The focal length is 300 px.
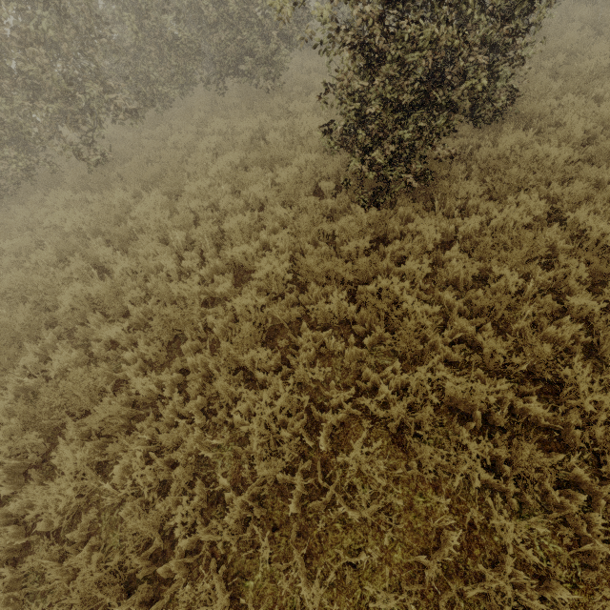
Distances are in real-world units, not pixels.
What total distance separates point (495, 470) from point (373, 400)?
1.50 m

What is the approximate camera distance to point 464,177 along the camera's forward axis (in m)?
6.81

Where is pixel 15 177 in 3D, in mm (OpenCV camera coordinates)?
(-8536, -3755, 9000)

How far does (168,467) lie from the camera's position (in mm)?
3885

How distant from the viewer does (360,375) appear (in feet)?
14.4

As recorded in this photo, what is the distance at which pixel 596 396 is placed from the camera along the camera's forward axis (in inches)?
121

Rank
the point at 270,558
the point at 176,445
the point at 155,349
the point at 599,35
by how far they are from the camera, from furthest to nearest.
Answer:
the point at 599,35
the point at 155,349
the point at 176,445
the point at 270,558

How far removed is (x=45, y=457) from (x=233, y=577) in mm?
3286

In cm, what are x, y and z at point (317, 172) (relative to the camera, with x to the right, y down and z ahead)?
(31, -325, 745)

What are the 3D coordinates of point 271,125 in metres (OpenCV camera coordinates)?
(-1.01, -5.36, 9.10)

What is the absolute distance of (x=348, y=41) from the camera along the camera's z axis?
4434mm

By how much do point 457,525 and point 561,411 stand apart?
66.1 inches

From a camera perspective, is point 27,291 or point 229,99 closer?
point 27,291

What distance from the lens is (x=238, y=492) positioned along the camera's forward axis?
3730 millimetres

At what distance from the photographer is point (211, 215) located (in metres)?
7.15

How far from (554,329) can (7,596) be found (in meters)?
7.09

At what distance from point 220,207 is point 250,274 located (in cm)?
231

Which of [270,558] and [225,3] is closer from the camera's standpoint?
[270,558]

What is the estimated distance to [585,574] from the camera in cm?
277

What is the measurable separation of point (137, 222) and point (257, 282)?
4.24 meters

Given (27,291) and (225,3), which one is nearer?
(27,291)

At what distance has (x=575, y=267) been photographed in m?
4.33

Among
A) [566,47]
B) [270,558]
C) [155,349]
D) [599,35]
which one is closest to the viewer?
[270,558]
